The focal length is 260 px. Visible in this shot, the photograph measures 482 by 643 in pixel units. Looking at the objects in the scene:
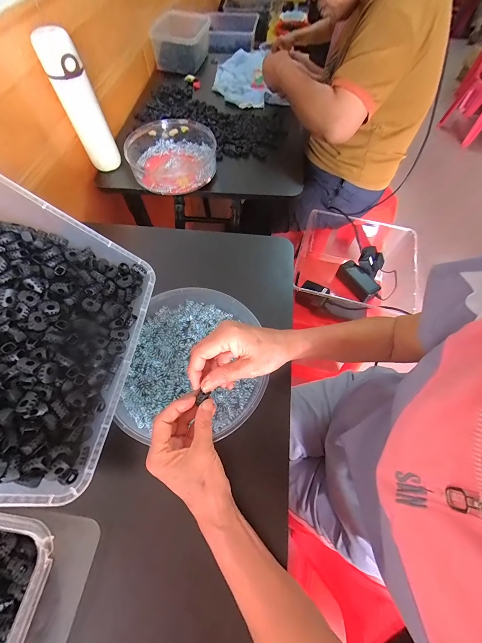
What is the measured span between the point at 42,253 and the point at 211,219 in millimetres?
537

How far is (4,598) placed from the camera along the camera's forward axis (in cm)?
25.7

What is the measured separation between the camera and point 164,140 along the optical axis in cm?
63.7

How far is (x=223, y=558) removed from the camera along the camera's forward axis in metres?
0.239

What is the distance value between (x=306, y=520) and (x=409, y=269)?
2.445ft

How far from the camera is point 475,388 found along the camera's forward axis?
212 mm

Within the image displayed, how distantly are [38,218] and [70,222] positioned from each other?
0.121ft

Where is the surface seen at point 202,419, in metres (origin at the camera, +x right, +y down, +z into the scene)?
(-0.041, 0.105, 0.275)

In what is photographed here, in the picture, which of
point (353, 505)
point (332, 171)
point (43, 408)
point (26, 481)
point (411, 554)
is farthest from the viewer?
point (332, 171)

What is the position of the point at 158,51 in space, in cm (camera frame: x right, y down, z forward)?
(-27.6, -90.6, 86.3)

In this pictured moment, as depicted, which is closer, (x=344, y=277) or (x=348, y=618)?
(x=348, y=618)

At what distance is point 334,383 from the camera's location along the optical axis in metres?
0.533

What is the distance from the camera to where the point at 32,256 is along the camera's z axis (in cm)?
31.6

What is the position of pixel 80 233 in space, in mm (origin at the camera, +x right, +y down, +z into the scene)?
(-204, -112, 327)

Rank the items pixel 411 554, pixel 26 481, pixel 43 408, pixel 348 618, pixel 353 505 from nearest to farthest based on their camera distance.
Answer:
1. pixel 411 554
2. pixel 26 481
3. pixel 43 408
4. pixel 353 505
5. pixel 348 618

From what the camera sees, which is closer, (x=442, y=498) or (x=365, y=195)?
(x=442, y=498)

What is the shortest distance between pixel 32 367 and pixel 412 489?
1.296 feet

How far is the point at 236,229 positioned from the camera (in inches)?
31.85

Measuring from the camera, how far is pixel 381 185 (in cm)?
83.9

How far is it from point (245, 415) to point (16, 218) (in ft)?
1.227

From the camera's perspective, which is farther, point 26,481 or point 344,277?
point 344,277

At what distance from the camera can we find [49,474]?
0.256 meters

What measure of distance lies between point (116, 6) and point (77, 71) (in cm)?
49.9
